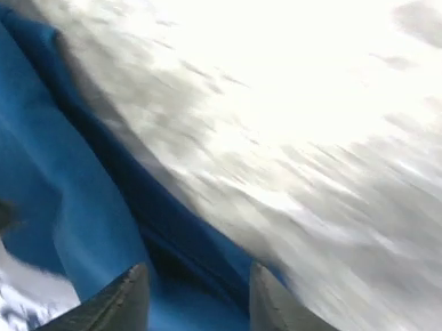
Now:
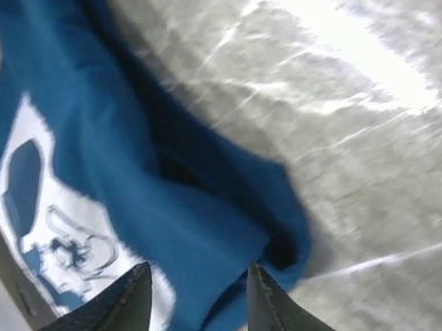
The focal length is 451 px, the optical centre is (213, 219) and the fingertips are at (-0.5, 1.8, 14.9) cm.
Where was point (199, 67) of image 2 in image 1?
[188, 157]
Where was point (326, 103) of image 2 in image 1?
[334, 227]
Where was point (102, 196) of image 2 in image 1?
[71, 276]
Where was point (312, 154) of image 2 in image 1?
[315, 266]
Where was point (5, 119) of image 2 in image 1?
out of view
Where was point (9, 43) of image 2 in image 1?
out of view
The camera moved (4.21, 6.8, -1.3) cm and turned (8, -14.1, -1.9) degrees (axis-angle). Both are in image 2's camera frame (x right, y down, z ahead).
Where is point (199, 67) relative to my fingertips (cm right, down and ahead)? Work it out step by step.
Match in image 1: (188, 157)
Lens distortion: small
Corrected for the turn = (188, 157) rotated by (-8, 14.1, 1.9) degrees = (301, 221)
Parallax in y = 221 - 67 = 154 px
Pixels from centre = 221 - 219 = 2 px
Depth = (focal length * move down - pixels from centre * move ahead) / parallax = (451 * 6.8 - 2 * (-1.3)) / 154 = (3066.8 - (-2.6)) / 154 = 3069.4 / 154 = 19.9 cm
Right of the camera = (x - centre x) * depth / focal length = (199 - 213) * 19.9 / 451 = -0.6 cm
Down from the camera = (y - centre y) * depth / focal length = (67 - 219) * 19.9 / 451 = -6.7 cm
Offset = (right, down, depth) - fingertips = (-0.6, -6.7, 19.9) - (-0.5, 1.8, 14.9) = (-0.1, -8.5, 5.0) cm
Between the fingers? no
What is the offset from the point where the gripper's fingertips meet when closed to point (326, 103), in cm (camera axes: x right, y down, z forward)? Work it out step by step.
Match in image 1: (334, 227)
Lens distortion: small
Corrected for the turn = (334, 227) rotated by (-8, 14.1, 1.9) degrees = (466, 302)
Parallax in y = 302 - 103 = 199 px
Pixels from centre = 302 - 219 = 83 px
Depth = (focal length * move down - pixels from centre * move ahead) / parallax = (451 * 6.8 - 83 * (-1.3)) / 199 = (3066.8 - (-107.9)) / 199 = 3174.7 / 199 = 16.0 cm
Right of the camera = (x - centre x) * depth / focal length = (326 - 213) * 16.0 / 451 = 4.0 cm
Down from the camera = (y - centre y) * depth / focal length = (103 - 219) * 16.0 / 451 = -4.1 cm
Offset = (right, down, depth) - fingertips = (4.0, -4.1, 16.0) - (-0.5, 1.8, 14.9) = (4.5, -5.9, 1.1) cm
Between the fingers? no
